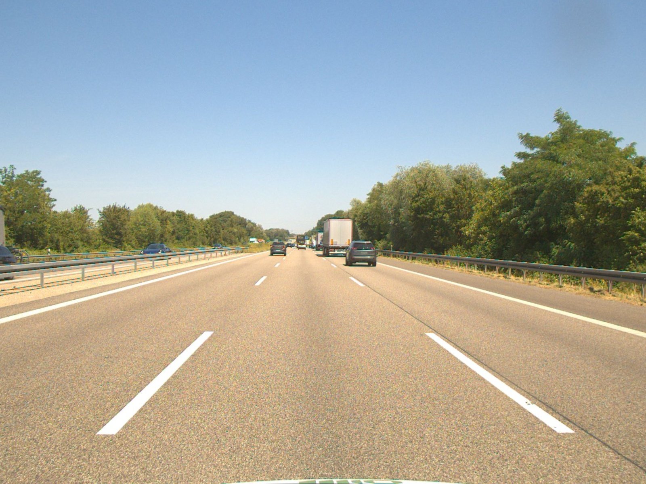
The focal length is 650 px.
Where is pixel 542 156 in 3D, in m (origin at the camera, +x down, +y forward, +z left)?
(-4.70, 37.66, -12.61)

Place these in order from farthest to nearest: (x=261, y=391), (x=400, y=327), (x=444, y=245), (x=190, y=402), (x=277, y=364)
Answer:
1. (x=444, y=245)
2. (x=400, y=327)
3. (x=277, y=364)
4. (x=261, y=391)
5. (x=190, y=402)

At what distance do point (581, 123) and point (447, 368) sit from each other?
29142 mm

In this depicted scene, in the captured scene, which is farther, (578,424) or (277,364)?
(277,364)

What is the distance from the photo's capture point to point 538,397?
21.4ft

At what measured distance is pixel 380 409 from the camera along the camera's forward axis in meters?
6.01

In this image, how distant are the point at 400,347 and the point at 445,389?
2.65 metres

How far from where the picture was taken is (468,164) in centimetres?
7048

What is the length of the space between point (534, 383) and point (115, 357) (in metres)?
5.18

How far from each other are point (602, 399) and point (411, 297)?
1184 cm

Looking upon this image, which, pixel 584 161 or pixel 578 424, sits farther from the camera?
pixel 584 161

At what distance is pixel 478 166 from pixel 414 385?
2636 inches

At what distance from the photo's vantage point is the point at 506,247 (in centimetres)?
4310

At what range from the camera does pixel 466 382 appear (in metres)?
7.26

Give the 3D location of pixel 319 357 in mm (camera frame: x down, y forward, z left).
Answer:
(1461, 8634, 47)

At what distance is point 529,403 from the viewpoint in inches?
249

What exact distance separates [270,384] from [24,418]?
2488 millimetres

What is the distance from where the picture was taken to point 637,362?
8593 millimetres

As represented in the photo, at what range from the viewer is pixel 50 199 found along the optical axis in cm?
7856

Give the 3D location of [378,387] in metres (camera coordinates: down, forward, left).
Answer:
(1.49, 6.99, -0.60)

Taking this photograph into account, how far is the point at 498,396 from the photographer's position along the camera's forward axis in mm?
6591

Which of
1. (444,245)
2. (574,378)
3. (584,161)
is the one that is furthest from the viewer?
(444,245)

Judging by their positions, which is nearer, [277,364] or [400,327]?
[277,364]
